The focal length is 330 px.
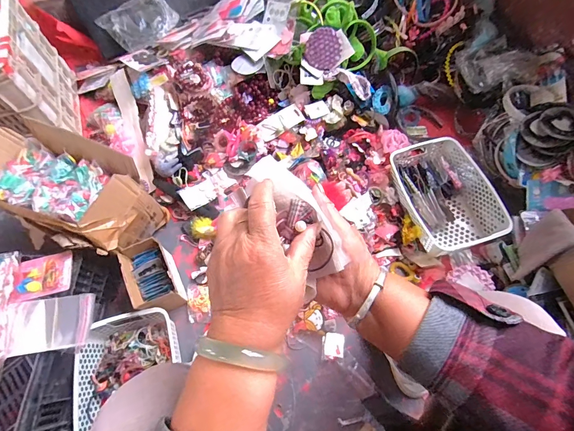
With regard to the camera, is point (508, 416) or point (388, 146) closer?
point (508, 416)

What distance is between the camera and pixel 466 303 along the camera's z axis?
0.28 metres

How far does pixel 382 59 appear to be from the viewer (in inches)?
38.44

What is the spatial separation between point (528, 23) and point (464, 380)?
1.26 metres

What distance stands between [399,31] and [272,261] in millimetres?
1029

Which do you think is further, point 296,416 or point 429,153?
point 429,153

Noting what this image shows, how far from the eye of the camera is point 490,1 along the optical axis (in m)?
1.03

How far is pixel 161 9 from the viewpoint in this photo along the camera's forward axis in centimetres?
102.5

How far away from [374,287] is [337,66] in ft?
2.53

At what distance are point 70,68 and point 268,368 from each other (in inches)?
49.00

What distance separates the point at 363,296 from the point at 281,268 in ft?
0.33

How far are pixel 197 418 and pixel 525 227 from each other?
81.4 centimetres

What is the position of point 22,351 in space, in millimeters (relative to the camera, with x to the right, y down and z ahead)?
(-462, 238, 571)

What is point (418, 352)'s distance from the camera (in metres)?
0.28

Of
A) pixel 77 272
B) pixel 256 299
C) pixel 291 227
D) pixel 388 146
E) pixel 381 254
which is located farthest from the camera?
pixel 388 146

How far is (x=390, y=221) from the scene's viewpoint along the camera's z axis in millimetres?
857

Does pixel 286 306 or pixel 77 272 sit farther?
pixel 77 272

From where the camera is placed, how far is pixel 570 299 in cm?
63.0

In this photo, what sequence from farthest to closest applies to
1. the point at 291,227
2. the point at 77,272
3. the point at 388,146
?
the point at 388,146 → the point at 77,272 → the point at 291,227

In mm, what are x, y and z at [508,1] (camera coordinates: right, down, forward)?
(737, -711, 1084)

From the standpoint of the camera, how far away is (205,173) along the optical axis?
0.92m

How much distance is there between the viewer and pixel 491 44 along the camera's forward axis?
0.95 metres

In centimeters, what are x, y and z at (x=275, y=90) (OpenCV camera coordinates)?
(-3.4, -37.2, 97.4)
